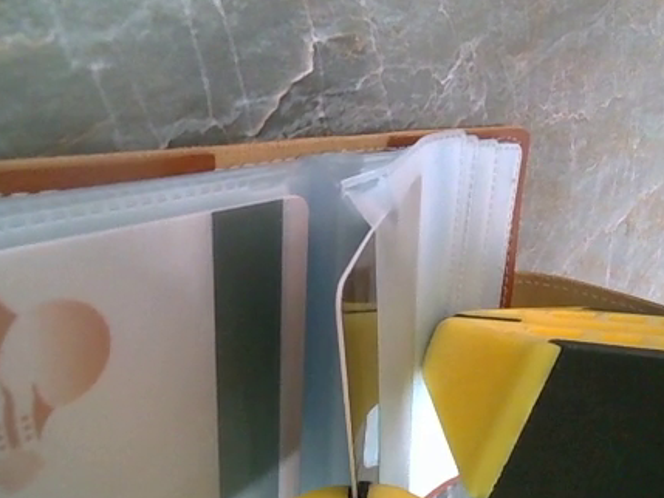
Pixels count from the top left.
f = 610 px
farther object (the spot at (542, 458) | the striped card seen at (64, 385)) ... The spot at (542, 458).
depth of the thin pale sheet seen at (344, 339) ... 104 millimeters.
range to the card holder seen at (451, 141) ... 130 millimeters.
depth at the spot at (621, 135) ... 223 millimeters.
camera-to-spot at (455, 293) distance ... 145 millimeters.
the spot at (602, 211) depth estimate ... 231 millimeters.
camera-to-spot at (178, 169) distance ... 82 millimeters.
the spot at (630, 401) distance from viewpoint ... 97 millimeters.
